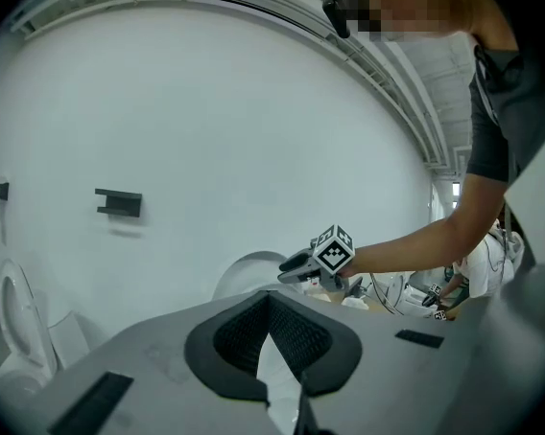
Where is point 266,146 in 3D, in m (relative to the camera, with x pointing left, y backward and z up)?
(0.027, -0.651, 0.341)

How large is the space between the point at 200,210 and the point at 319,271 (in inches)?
19.56

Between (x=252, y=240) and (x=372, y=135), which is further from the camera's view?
(x=372, y=135)

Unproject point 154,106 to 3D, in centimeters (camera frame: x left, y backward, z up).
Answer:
(48.8, -41.6, 47.7)

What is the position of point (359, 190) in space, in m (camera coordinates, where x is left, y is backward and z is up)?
(-0.640, -0.983, 0.202)

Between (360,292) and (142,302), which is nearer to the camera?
(142,302)

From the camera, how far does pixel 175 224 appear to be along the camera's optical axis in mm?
515

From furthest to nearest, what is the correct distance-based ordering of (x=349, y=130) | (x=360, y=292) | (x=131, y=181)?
(x=349, y=130), (x=360, y=292), (x=131, y=181)

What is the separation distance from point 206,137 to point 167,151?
0.17 m

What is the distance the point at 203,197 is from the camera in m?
0.56

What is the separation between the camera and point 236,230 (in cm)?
62.5

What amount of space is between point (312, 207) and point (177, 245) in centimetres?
69.3

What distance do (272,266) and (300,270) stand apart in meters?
0.16

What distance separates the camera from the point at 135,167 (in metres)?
0.42

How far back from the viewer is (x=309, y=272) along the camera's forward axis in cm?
33.0

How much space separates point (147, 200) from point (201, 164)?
0.27 metres

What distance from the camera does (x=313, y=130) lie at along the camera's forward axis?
2.506 ft

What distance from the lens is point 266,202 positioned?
67.3 cm

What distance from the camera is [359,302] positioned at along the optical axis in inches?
24.11

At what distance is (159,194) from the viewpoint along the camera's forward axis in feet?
1.57

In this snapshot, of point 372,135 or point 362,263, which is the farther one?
point 372,135

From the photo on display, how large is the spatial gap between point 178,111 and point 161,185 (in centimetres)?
32.9

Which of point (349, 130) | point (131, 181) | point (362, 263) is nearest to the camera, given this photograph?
point (362, 263)
